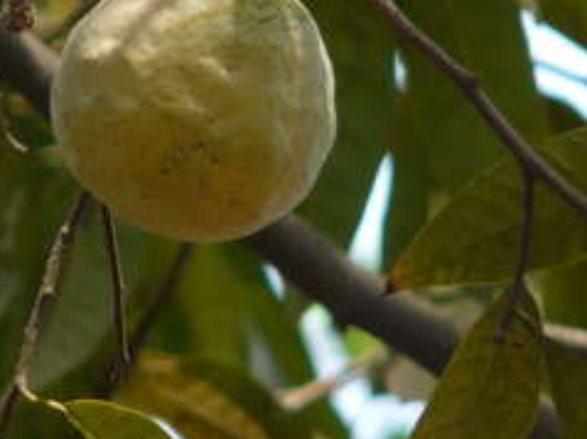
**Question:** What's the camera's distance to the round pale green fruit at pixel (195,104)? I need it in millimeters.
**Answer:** 719 mm.

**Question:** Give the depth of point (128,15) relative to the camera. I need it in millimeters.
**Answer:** 730 mm.

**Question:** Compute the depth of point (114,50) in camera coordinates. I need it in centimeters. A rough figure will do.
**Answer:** 73 cm.

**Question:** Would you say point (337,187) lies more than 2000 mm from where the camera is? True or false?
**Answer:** False.

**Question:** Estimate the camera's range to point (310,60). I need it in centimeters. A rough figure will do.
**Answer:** 74 cm.

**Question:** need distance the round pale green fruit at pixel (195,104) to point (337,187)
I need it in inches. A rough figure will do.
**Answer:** 11 in.

